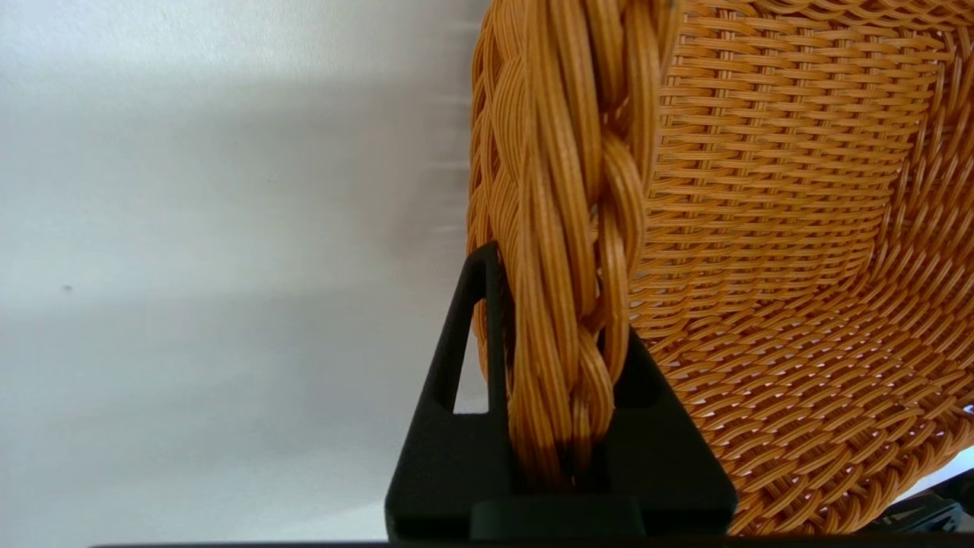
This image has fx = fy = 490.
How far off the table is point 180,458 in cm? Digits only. 0.0
